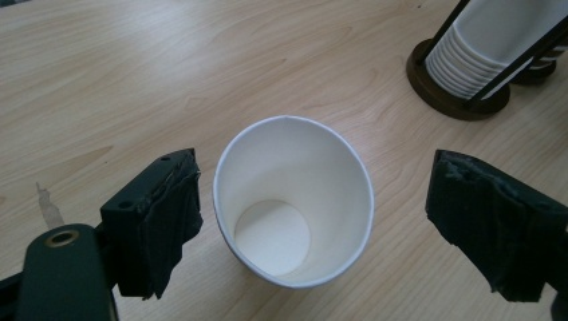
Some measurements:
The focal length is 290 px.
Estimate the distance from the camera to the spot at pixel x=219, y=44. Give it in centimetres.
28.5 cm
Let me know the depth of the spot at pixel x=16, y=213. Give it in centimetres.
18.7 cm
Which is farther away in this picture, the spot at pixel x=86, y=186 or the spot at pixel x=210, y=86?
the spot at pixel x=210, y=86
